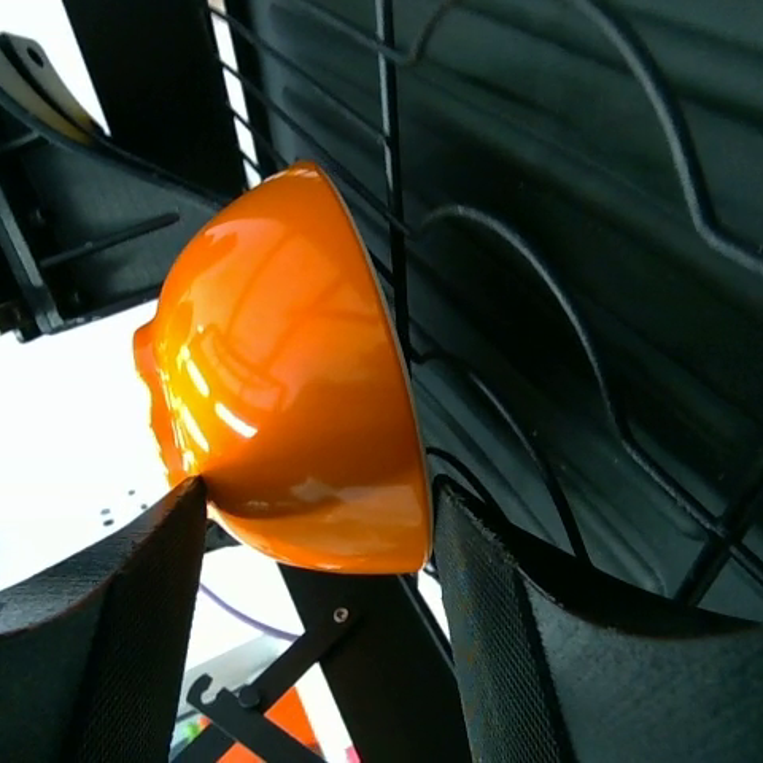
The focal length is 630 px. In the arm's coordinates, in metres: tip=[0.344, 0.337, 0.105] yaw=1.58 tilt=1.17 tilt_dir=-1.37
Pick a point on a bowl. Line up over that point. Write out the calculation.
Bowl: at (285, 396)
Spot straight below the gripper: (560, 370)
Gap right in the image ≈ -0.007 m
Gap up in the image ≈ 0.028 m, ignoring height (the point only appears below the landing spot because of the viewpoint)
Image right, in the arm's axes = (cos(yaw), sin(yaw)) = (cos(1.58), sin(1.58)) = (-0.009, 1.000)
Image up, in the arm's axes = (-sin(yaw), cos(yaw)) = (-1.000, -0.009)
Move = gap right × image right + gap up × image up = -0.007 × (-0.009, 1.000) + 0.028 × (-1.000, -0.009) = (-0.028, -0.007) m
New position = tip + move = (0.344, 0.337) + (-0.028, -0.007) = (0.316, 0.330) m
Length of the move = √((-0.028)² + (-0.007)²) = 0.029 m
Lined up before moving (within 0.02 m)? 0.029 ≥ 0.02, so no
